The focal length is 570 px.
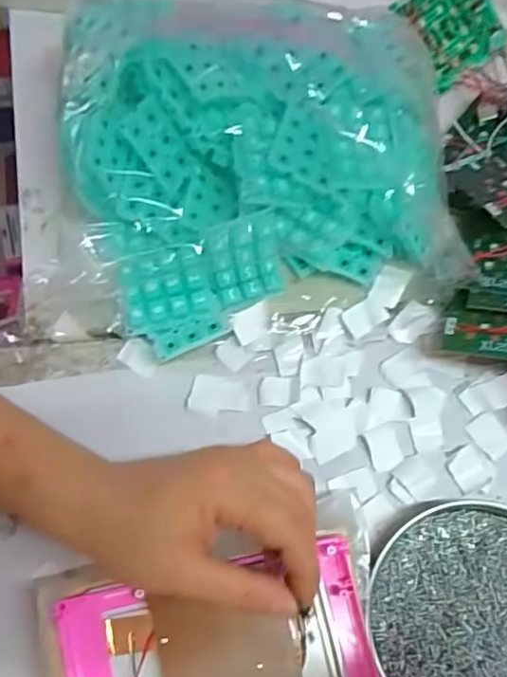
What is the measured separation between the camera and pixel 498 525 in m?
0.345

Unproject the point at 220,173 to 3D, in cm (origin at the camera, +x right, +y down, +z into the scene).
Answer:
(-2.2, -10.5, 41.0)

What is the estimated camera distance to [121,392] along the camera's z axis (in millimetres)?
380

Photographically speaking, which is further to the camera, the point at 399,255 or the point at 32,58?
the point at 32,58

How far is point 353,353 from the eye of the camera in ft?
1.292

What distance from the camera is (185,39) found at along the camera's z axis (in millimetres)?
387

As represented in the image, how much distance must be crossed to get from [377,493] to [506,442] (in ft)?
0.318

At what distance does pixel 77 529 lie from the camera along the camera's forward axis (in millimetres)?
262

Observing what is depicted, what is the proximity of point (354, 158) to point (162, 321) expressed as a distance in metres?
0.155

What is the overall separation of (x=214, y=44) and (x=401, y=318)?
0.209 m

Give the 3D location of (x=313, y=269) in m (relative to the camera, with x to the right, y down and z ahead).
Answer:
(0.040, -0.042, 0.401)

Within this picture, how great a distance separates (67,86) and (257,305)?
0.552 feet

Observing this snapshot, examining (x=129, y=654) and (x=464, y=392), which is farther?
(x=464, y=392)

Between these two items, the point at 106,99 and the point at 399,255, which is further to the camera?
the point at 399,255

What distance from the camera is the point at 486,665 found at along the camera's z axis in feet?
1.011

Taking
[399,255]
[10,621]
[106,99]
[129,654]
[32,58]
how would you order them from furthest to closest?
[32,58], [399,255], [106,99], [10,621], [129,654]

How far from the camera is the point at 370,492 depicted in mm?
358

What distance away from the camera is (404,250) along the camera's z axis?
400 mm

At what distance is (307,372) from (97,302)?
0.146 metres

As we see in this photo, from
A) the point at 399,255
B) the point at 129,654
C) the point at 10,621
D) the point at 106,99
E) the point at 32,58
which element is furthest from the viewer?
the point at 32,58

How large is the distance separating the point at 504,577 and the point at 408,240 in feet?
0.729

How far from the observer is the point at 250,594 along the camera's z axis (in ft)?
0.835

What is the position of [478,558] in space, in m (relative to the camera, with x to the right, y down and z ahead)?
(0.142, 0.139, 0.341)
